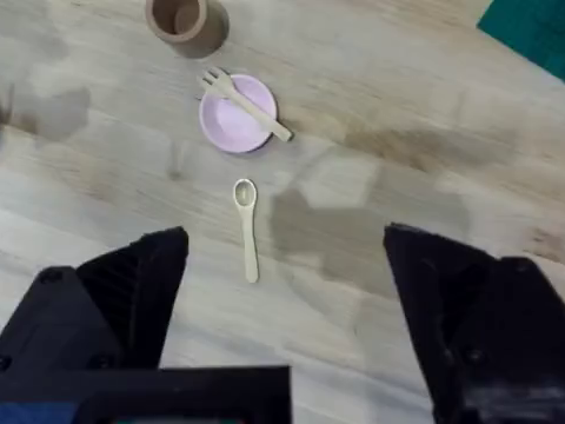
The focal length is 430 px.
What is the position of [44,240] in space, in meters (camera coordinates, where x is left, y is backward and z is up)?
(0.267, -0.483, -0.032)

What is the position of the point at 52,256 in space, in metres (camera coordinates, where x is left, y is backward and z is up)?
(0.258, -0.484, -0.050)

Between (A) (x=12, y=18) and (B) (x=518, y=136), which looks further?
(A) (x=12, y=18)

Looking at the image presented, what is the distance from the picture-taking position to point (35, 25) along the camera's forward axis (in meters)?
0.460

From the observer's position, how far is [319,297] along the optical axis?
46.0 cm

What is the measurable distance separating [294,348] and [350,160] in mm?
209

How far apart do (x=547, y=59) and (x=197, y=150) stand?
360 mm

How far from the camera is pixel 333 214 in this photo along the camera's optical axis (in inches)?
17.71

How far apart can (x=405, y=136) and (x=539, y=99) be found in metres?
0.133

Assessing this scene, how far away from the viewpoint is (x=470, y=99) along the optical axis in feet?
1.398

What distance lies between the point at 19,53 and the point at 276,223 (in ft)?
1.096

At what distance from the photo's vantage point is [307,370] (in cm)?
46.9

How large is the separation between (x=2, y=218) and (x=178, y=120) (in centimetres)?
23.2

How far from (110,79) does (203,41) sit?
121mm

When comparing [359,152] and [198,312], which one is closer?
[359,152]

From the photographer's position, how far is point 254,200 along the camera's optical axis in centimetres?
45.4

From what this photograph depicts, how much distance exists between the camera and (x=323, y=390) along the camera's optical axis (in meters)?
0.470

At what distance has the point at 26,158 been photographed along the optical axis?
1.560 feet

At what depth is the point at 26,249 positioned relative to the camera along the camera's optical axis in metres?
0.486

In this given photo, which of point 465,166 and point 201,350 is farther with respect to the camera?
point 201,350

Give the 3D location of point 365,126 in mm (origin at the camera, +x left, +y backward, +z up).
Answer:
(-85, -438, 87)
